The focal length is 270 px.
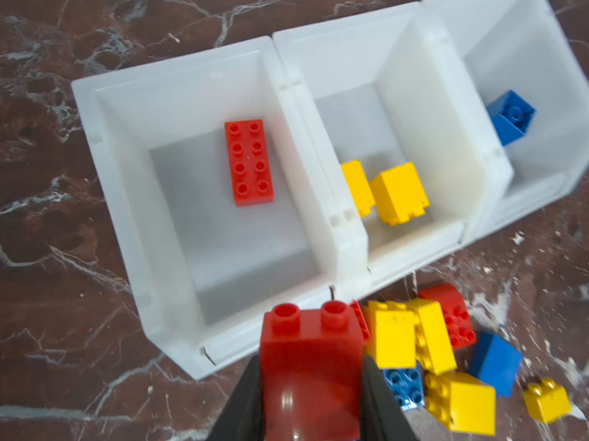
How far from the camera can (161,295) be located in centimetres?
15.6

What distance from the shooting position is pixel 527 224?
0.269m

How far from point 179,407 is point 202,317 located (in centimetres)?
6.2

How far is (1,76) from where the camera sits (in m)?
0.238

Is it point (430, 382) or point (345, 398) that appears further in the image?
point (430, 382)

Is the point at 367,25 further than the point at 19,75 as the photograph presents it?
No

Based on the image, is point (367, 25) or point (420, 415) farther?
point (420, 415)

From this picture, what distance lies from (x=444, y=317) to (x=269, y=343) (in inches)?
7.88

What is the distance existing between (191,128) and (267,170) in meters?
0.072

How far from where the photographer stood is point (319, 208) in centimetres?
17.0

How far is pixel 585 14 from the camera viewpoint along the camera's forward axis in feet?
1.074

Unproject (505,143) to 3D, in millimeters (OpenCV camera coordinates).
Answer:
(204, -70, 248)

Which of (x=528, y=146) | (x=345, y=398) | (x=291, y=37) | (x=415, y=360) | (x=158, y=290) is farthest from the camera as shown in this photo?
(x=528, y=146)

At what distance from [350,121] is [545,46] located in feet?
0.579

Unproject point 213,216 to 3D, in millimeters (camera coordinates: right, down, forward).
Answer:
(-67, -4, 235)

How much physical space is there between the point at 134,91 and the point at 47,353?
186mm

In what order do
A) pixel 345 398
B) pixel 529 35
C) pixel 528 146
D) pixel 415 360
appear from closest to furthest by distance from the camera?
pixel 345 398, pixel 415 360, pixel 529 35, pixel 528 146

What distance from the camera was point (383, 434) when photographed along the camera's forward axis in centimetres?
6.2

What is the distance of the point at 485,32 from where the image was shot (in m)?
0.257

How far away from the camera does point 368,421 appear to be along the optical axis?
0.252 ft

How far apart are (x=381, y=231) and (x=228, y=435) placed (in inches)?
8.29

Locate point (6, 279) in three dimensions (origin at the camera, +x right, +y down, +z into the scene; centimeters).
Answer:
(-21.0, 4.0, 21.6)

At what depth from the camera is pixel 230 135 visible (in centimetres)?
22.5
